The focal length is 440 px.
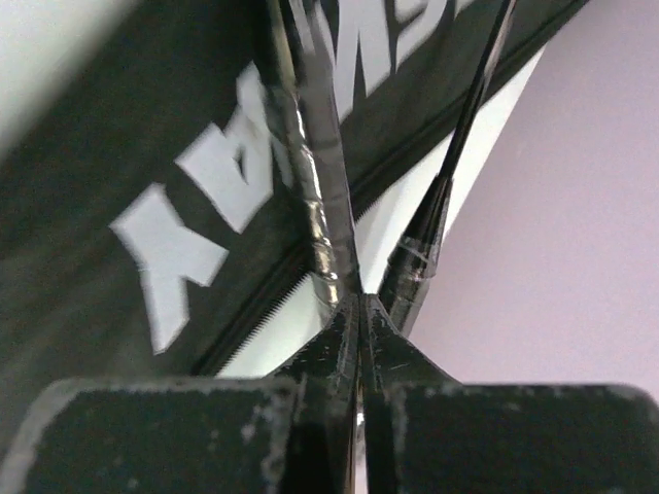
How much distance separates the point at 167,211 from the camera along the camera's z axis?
0.151 meters

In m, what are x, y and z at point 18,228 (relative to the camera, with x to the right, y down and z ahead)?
(-0.081, -0.005, 0.120)

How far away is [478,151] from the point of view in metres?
0.326

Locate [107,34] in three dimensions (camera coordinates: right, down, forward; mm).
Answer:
(-56, -54, 115)

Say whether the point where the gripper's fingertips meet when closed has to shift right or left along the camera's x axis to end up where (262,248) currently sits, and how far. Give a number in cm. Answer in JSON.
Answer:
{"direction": "left", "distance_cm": 3.9}

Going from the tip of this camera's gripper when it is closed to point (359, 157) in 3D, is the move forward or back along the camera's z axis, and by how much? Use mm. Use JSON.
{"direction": "forward", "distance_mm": 70}

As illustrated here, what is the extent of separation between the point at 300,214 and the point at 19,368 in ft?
0.364

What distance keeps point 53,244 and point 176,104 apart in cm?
5.3

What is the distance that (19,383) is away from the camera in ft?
0.463

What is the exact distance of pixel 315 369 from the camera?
83mm

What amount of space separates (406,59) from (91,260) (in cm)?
15.8

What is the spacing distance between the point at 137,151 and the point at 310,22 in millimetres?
64

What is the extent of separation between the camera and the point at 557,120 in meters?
0.379

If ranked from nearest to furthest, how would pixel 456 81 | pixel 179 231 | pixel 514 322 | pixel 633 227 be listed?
pixel 179 231 → pixel 456 81 → pixel 633 227 → pixel 514 322

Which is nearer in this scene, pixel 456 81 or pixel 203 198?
pixel 203 198

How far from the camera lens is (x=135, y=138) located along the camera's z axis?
0.131 meters

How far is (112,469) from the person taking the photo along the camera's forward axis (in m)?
0.032

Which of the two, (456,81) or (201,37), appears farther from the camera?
(456,81)

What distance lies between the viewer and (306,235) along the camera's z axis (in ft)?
0.669

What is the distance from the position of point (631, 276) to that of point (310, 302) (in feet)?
0.886

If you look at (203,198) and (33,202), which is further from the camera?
(203,198)

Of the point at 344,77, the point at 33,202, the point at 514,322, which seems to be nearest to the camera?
the point at 33,202

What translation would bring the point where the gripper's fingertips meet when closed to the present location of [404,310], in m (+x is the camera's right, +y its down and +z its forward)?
(0.030, 0.015, 0.081)

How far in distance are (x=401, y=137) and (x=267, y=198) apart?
9.0 cm

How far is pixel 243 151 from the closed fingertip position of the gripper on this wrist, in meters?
0.069

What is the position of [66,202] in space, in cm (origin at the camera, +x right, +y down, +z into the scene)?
(-7.2, -1.2, 12.6)

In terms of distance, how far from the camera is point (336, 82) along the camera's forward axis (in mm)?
181
